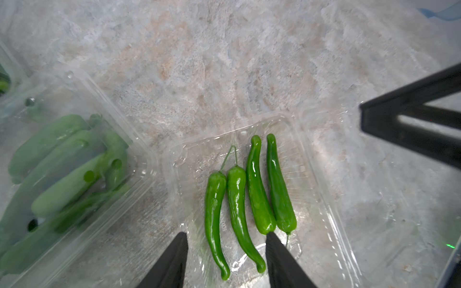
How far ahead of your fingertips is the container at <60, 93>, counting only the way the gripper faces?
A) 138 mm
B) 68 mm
A)

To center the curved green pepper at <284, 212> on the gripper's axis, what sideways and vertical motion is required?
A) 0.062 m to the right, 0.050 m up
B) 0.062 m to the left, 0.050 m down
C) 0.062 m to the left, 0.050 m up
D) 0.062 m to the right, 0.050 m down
D)

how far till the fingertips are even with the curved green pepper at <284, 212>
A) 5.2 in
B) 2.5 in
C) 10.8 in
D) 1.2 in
B)

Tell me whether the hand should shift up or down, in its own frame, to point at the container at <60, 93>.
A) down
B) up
B)

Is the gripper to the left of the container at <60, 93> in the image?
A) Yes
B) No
B)

